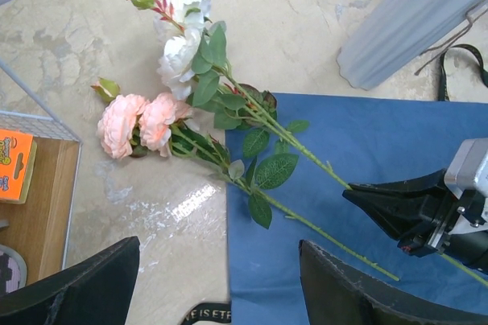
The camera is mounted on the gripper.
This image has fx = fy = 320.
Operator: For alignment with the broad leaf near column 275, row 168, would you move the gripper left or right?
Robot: right
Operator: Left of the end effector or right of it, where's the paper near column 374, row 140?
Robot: right
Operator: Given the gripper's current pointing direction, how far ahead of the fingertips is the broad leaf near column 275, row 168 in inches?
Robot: 6.4
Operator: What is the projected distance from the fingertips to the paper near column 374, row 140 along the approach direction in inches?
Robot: 11.2
